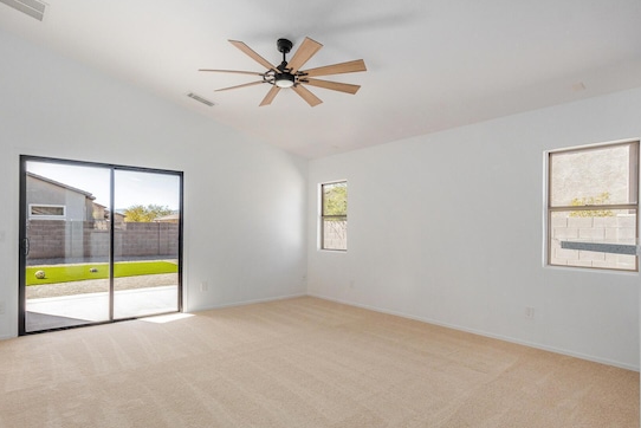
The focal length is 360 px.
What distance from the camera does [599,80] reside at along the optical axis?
3489 millimetres

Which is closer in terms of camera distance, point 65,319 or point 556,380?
point 556,380

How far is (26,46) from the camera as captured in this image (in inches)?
169

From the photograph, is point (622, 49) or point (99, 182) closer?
point (622, 49)

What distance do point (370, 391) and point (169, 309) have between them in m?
3.72

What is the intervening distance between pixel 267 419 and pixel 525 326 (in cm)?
327

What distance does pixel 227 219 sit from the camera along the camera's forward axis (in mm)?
5965

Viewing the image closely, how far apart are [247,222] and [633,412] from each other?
5204 millimetres

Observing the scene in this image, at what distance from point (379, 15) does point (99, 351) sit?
13.9 feet

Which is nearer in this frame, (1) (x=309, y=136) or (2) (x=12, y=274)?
(2) (x=12, y=274)

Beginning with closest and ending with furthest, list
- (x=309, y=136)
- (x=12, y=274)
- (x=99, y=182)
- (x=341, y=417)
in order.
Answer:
(x=341, y=417) < (x=12, y=274) < (x=99, y=182) < (x=309, y=136)

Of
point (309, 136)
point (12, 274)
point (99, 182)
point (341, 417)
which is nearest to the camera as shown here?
point (341, 417)

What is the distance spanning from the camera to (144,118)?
516 cm

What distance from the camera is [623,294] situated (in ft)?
11.7

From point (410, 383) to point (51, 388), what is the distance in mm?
3002

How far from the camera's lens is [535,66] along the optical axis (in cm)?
337

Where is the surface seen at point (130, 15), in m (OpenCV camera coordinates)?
(-1.86, -1.94, 3.50)

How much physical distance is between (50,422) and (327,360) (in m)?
2.28

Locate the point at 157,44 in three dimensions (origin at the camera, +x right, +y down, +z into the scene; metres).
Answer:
(-1.78, -1.85, 3.91)

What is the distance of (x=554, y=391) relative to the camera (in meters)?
2.98

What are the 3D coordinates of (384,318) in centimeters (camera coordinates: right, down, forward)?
(95, 156, 529)

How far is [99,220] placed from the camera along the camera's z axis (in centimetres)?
478

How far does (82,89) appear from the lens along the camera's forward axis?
4650 mm
